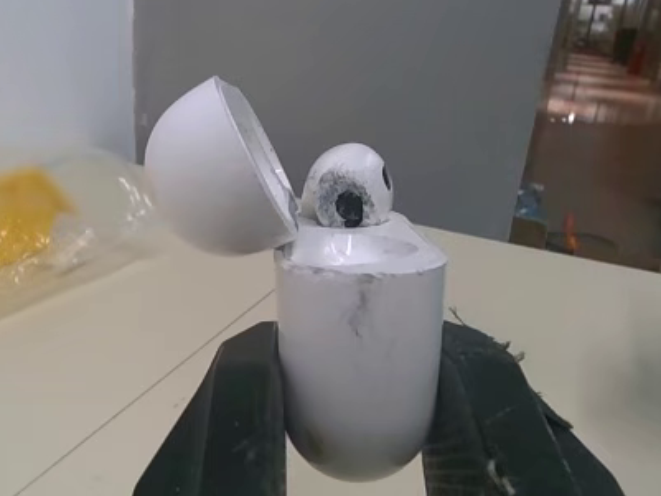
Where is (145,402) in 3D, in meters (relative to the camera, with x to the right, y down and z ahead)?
(-0.106, 0.089, 0.363)

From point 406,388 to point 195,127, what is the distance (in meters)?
0.04

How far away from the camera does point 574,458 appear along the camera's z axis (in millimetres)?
65

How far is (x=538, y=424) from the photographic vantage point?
6.7cm

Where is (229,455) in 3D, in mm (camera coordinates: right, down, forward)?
(-10, 20, 62)

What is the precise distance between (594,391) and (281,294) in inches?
14.96

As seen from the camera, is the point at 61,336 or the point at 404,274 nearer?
the point at 404,274

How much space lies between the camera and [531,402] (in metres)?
0.07

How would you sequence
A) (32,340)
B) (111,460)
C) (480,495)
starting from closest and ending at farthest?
1. (480,495)
2. (111,460)
3. (32,340)

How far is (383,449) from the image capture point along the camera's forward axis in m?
0.08

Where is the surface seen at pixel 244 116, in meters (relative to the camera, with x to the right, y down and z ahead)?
(-0.010, -0.015, 0.077)

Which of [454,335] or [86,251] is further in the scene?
[86,251]

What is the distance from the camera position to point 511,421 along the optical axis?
67mm

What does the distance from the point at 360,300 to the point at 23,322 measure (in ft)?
1.42

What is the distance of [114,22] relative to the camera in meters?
0.87

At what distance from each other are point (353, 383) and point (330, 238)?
0.054 ft

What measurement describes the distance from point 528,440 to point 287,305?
0.097ft

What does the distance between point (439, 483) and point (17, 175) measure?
1.686 ft

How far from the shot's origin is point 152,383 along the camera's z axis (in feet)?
1.25

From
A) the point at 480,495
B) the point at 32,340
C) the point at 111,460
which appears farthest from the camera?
the point at 32,340

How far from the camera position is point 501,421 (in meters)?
0.07

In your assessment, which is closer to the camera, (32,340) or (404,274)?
(404,274)

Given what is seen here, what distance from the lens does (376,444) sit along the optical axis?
0.248 feet
